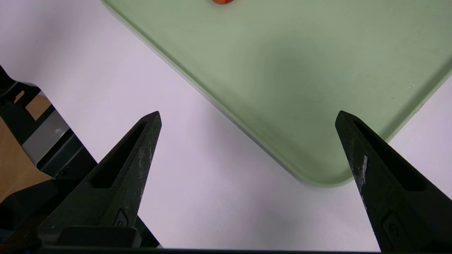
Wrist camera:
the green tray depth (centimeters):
23.0
